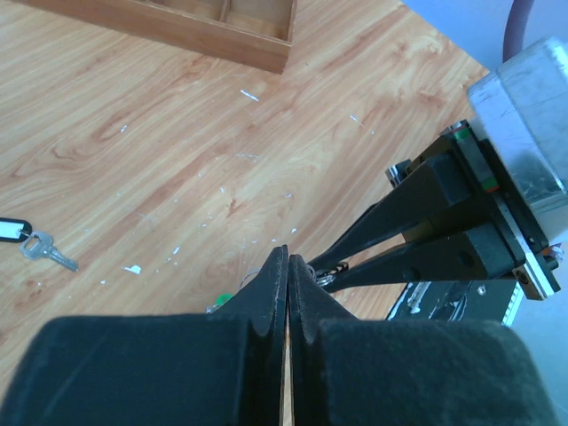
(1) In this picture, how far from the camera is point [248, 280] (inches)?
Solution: ~13.8in.
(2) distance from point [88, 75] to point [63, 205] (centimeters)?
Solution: ~16.2cm.
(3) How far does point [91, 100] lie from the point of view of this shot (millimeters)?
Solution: ~381mm.
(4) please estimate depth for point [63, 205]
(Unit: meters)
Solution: ~0.331m.
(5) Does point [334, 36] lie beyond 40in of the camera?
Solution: No.
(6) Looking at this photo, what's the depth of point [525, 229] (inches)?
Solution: ~5.4in.
